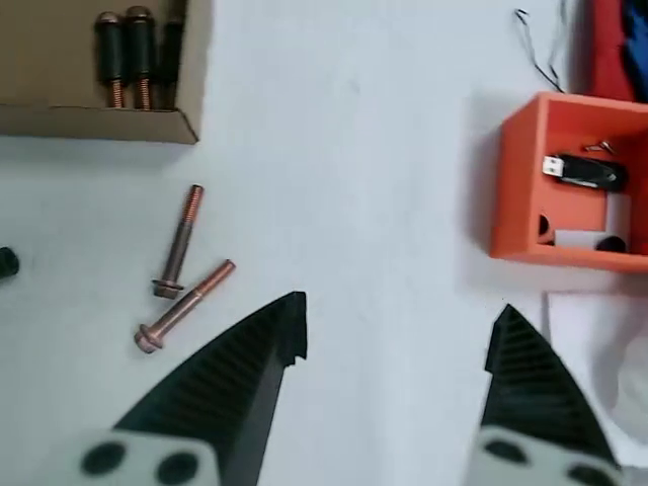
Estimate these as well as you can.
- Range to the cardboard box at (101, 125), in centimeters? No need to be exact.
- ~28 cm
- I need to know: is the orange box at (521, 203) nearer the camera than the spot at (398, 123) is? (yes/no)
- Yes
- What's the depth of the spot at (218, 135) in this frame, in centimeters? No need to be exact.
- ~31 cm
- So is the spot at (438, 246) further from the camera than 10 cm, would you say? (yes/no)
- Yes
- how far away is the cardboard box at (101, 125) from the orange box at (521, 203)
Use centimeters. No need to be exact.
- ~26 cm
